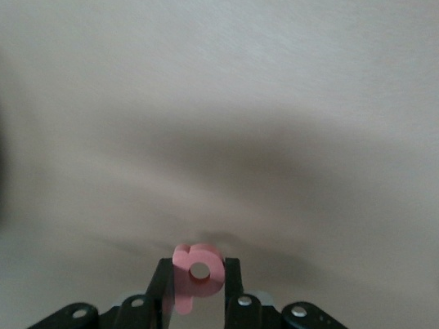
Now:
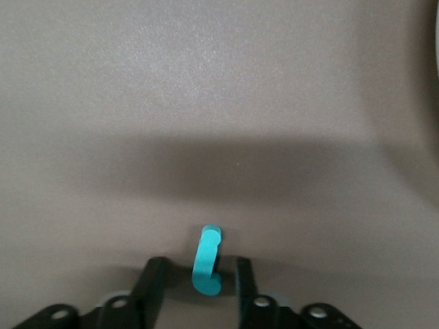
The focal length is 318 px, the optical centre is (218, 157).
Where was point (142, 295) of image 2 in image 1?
on the gripper
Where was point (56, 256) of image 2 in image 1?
[336, 242]
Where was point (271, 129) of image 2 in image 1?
out of view
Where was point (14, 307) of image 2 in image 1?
[283, 273]
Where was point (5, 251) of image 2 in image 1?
[293, 228]
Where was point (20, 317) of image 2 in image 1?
[284, 282]
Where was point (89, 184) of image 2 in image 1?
[389, 190]
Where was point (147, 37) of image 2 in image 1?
out of view
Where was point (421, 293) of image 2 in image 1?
out of view
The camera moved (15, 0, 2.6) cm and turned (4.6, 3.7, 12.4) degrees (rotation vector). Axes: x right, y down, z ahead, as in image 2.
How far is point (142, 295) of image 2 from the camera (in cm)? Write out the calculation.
Match in image 1: it moves with the camera, so can't triangulate
Depth by eye: about 12.5 cm
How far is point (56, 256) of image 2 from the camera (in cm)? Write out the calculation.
Match in image 1: (336, 242)
Lens distortion: small
Corrected for the turn = (336, 242) rotated by (-4.6, -3.7, -12.4) degrees = (334, 242)
Parallax in x = 334 - 56 = 278 px
Pixels from centre = 334 - 218 = 116 px
Depth = (focal length * move right - pixels from centre * move ahead) / parallax = (318 * 15 - 116 * 2.6) / 278 = (4770 - 301.6) / 278 = 4468.4 / 278 = 16.1 cm
